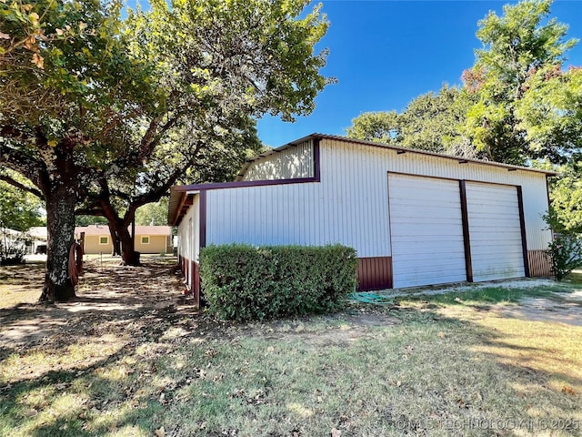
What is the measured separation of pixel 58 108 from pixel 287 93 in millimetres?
5391

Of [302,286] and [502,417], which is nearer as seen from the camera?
[502,417]

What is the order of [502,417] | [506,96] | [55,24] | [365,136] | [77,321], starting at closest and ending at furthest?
[502,417] < [55,24] < [77,321] < [506,96] < [365,136]

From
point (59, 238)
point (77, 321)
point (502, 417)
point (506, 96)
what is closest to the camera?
point (502, 417)

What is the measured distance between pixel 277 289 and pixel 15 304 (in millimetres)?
6212

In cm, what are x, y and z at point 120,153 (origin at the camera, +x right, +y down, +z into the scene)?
(-435, -166, 819)

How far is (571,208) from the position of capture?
9711 millimetres

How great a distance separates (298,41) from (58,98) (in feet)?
18.1

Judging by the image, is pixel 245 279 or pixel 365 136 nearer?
pixel 245 279

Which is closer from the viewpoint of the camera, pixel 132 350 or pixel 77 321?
pixel 132 350

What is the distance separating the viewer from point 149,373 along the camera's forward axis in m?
3.49

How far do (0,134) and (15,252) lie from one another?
48.4ft

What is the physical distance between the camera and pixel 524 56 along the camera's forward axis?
17016 millimetres

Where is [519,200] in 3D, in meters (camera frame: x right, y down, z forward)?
(7.87, -0.61, 11.05)

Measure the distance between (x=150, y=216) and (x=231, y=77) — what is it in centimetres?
4225

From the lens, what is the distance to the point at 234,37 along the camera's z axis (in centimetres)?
789

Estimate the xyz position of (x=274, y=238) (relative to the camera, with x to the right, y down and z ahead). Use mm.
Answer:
(-371, 451, 7074)

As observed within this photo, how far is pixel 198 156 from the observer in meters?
14.3

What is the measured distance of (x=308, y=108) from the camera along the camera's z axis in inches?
379

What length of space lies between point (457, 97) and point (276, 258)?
2077 centimetres

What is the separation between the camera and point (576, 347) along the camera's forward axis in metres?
4.12

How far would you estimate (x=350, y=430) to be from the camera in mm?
2439

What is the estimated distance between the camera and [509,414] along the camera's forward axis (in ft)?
8.50
